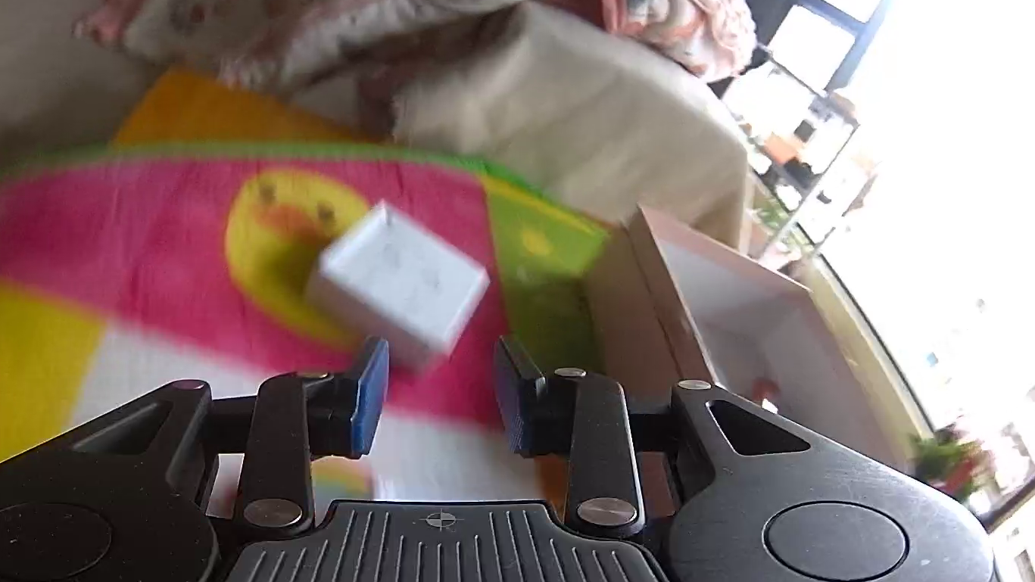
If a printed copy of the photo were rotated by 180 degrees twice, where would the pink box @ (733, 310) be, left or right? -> right
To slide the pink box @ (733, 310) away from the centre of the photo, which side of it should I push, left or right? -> left
